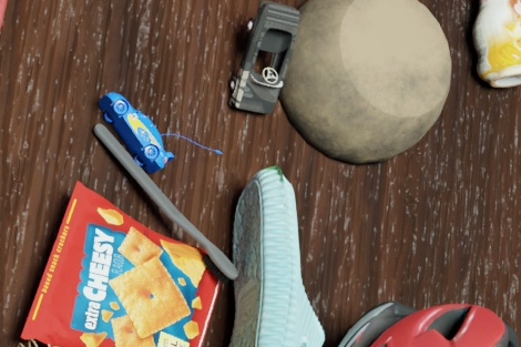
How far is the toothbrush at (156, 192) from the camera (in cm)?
81.4
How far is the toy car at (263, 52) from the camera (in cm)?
85.9
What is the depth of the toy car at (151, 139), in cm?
82.5
